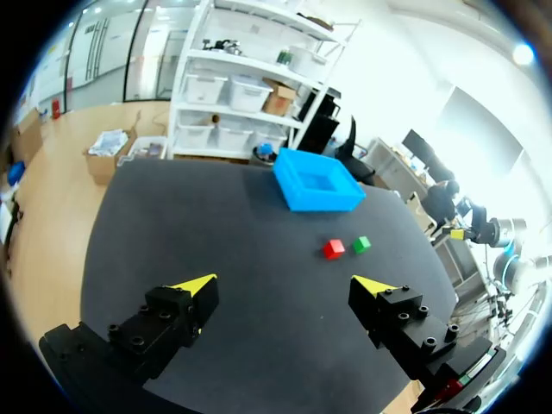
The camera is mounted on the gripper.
### please estimate depth for point 209,259
A. 149 mm
B. 263 mm
B

### please estimate depth for point 347,331
A. 491 mm
B. 268 mm
B

### please estimate depth for point 329,223
A. 450 mm
B. 297 mm
A

### please estimate depth for point 405,289
A. 229 mm
B. 63 mm
C. 33 mm
D. 120 mm
B

### please estimate depth for point 410,254
A. 1980 mm
B. 274 mm
C. 1024 mm
D. 529 mm
D

### please estimate depth for point 379,93
A. 1891 mm
B. 1284 mm
A

### How long would a straight line from point 209,259 to point 243,131 be?
A. 1371 mm
B. 927 mm
C. 627 mm
D. 424 mm
A

### How far into the scene is point 243,131, counting from the camera?
A. 713 mm
B. 187 mm
C. 1395 mm
D. 365 mm
C

